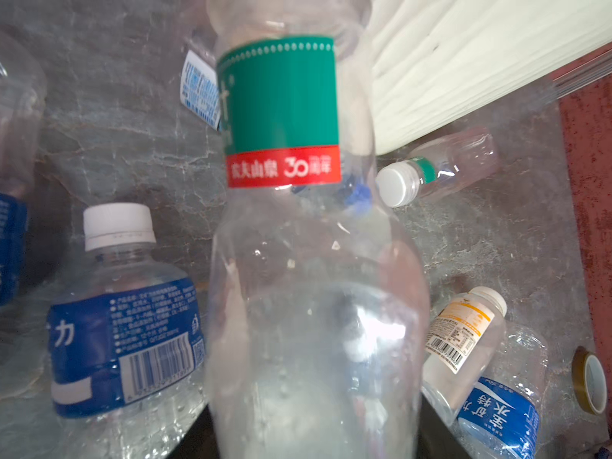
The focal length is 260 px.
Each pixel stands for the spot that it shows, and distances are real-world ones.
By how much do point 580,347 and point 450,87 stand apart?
0.560 meters

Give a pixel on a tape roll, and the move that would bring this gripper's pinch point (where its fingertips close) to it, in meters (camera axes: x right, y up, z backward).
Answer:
(590, 380), offset (0.487, -0.192, -0.329)

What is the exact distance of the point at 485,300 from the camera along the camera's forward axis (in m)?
0.263

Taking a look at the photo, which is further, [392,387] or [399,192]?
[399,192]

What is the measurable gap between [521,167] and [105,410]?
60.8 cm

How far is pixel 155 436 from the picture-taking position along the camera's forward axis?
0.544ft

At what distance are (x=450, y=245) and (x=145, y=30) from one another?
0.370m

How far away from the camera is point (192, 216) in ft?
0.643

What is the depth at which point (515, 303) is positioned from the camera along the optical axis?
0.371 meters

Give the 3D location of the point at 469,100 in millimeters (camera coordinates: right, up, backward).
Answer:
(120, 88, -182)

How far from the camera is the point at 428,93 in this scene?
0.575 feet

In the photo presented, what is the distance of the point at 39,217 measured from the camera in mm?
159

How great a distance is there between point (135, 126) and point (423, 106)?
21.0 cm

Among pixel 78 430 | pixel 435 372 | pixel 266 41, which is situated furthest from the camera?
pixel 435 372

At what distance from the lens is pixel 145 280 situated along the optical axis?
12.9cm

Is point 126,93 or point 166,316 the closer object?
point 166,316

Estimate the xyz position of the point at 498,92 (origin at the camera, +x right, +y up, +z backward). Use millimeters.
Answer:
(137, 91, -176)

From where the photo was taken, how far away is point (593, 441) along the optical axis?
0.409 metres
